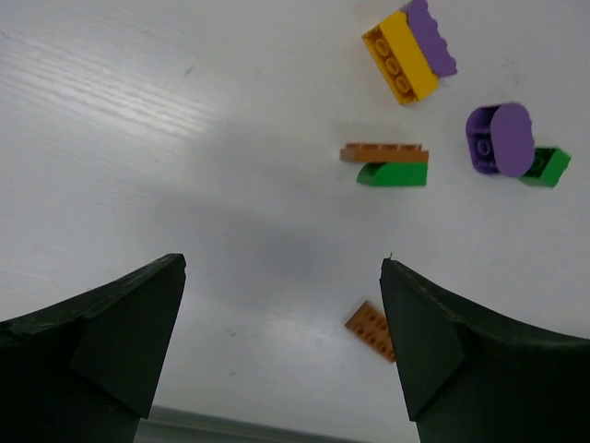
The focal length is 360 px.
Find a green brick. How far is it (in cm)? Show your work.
Pixel: (375, 174)
Edges: (359, 174), (426, 174)
Apparent span = 426 - 359 = 67 px
Actual span ≈ 5.3 cm
Distance from the camera = focal length * actual span / apparent span = 360 * 5.3 / 67 = 28.5 cm
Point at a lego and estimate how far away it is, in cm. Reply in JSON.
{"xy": [549, 165], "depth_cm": 31.0}
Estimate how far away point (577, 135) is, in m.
0.347
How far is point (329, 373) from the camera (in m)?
0.342
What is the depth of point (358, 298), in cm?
33.2
